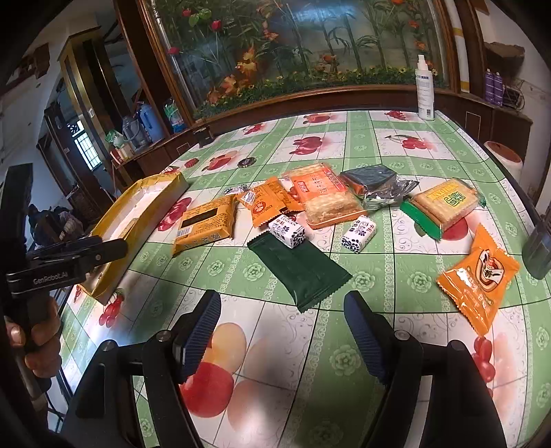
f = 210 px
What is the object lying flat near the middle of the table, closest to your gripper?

It is a dark green, flat rectangular packet.

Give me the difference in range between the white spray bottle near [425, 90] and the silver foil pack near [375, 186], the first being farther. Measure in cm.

Roughly 11.4 centimeters farther from the camera.

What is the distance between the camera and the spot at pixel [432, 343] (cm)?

10.9 centimeters, roughly.

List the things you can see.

Orange packets, dark green packet, silver packs, small patterned packs, open yellow box, white bottle, checked tablecloth, plants, black gripper fingers.

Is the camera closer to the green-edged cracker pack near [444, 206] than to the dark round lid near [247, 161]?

yep

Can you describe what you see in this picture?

Several packets and small packs are spread over a table with a green and white checked, fruit-patterned cloth, with an open yellow box on the left and a planted glass display behind.

